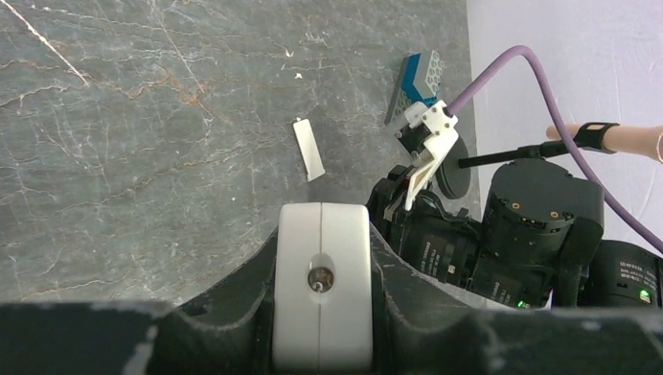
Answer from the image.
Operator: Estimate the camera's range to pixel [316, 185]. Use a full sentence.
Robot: The estimated depth of pixel [316, 185] from the camera is 0.438 m.
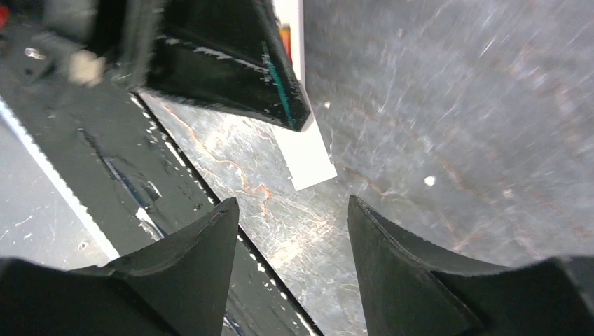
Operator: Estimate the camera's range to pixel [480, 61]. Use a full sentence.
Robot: The estimated depth of pixel [480, 61] from the camera is 0.213 m.
